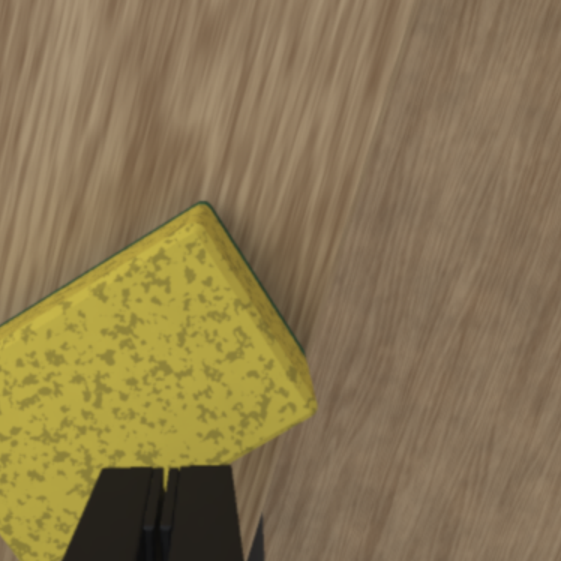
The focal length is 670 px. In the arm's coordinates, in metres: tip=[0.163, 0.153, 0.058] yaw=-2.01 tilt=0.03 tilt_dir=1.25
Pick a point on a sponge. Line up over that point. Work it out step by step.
Sponge: pixel (116, 383)
Where the gripper would land: (191, 375)
Offset right in the picture ≈ -0.018 m
Offset up in the picture ≈ -0.002 m
Picture right, in the arm's axes = (cos(yaw), sin(yaw)) = (cos(-2.01), sin(-2.01)) = (-0.425, -0.905)
Picture up, in the arm's axes = (-sin(yaw), cos(yaw)) = (0.905, -0.425)
Move = offset right · picture right + offset up · picture up = -0.018 · (-0.425, -0.905) + (-0.002) · (0.905, -0.425) = (0.006, 0.017) m
Target = tip + move = (0.163, 0.153) + (0.006, 0.017) = (0.169, 0.170) m
Length of the move = √(0.006² + 0.017²) = 0.018 m
Already lined up (within 0.02 m)? 0.018 < 0.02, so yes
